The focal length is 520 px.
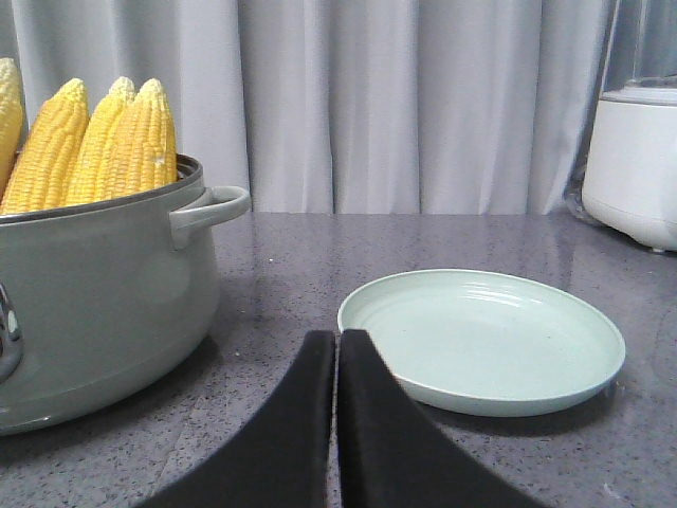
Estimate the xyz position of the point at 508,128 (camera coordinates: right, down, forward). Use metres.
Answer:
(0.235, -0.154, 0.733)

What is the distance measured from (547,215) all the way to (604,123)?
161mm

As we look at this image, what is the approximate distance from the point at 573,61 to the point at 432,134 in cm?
20.5

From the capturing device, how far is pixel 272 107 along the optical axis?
752 millimetres

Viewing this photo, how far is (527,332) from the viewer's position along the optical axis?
0.412m

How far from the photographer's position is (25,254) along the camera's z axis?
0.263 meters

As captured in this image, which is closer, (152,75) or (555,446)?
(555,446)

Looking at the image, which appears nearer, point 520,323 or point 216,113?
point 520,323

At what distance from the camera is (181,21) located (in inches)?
27.98

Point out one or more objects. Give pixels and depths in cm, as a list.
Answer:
- white appliance [635,158]: 59.8 cm

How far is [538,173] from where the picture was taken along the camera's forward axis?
76.3 cm

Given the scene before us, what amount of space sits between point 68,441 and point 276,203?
1.719 ft

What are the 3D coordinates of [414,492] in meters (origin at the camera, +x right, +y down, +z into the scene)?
(0.009, 0.029, 0.061)

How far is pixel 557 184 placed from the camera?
2.491ft

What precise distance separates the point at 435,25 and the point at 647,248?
387 mm

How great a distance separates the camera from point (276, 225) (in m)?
0.734

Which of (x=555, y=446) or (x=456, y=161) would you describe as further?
(x=456, y=161)

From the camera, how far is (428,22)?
0.704 metres
